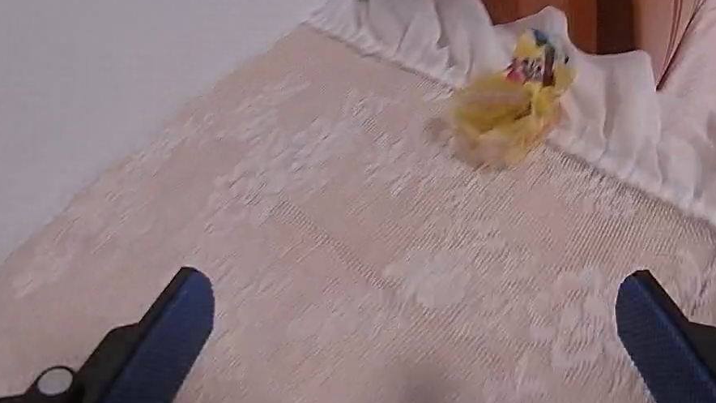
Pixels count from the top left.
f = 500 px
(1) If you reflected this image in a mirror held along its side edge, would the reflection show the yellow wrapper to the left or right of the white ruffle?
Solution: Right
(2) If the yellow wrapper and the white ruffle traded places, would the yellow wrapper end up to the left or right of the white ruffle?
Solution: Right
